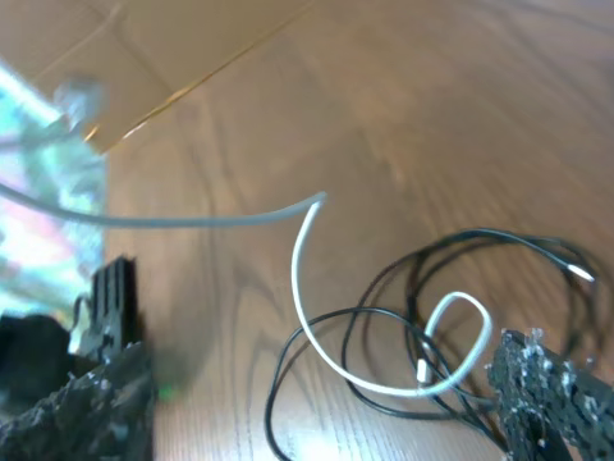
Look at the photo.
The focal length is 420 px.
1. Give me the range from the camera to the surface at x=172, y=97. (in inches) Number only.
33.6
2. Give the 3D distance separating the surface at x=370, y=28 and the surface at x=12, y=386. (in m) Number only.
0.662
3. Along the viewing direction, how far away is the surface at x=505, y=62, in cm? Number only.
49.8
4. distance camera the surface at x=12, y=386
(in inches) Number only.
14.7
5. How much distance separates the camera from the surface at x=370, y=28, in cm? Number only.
66.6
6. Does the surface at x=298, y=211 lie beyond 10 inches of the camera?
yes
